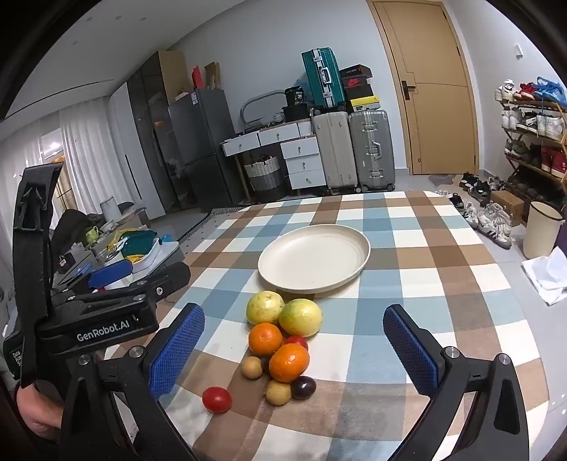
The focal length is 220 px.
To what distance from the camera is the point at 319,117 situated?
182.1 centimetres

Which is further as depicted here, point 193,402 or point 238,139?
point 238,139

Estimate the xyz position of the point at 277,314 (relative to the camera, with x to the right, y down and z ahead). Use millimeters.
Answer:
(-23, 95, 293)

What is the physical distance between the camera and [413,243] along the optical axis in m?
0.407

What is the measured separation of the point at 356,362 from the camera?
0.762 feet

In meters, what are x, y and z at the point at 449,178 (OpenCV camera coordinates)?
(1.888, -0.807, 2.053)

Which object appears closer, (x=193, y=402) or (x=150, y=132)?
(x=193, y=402)

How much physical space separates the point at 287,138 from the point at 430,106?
1.824 metres

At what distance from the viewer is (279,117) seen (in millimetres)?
2171

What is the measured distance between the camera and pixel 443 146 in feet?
6.731

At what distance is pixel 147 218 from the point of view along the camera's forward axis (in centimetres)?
182.9

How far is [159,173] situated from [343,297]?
11.736 ft

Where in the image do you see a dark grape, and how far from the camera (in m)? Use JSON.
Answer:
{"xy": [303, 387], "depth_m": 0.199}

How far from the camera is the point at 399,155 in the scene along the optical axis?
225.3cm

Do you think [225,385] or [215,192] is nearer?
[225,385]

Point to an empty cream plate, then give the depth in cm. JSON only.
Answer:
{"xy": [314, 260], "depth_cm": 43.4}

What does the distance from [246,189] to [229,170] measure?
33.4 centimetres

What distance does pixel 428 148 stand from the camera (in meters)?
2.112

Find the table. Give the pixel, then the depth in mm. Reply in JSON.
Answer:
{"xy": [443, 283], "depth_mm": 294}

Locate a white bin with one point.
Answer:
(540, 228)

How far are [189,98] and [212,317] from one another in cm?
270.3
